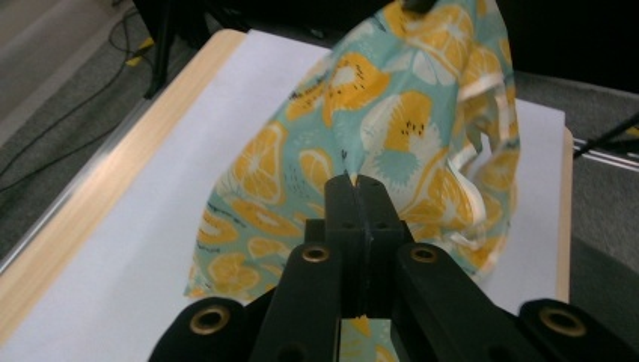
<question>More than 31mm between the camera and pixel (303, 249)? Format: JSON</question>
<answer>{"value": true}</answer>
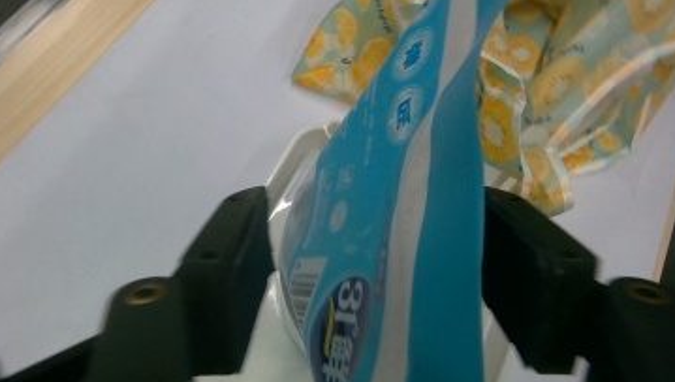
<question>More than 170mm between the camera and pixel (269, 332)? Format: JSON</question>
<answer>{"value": true}</answer>
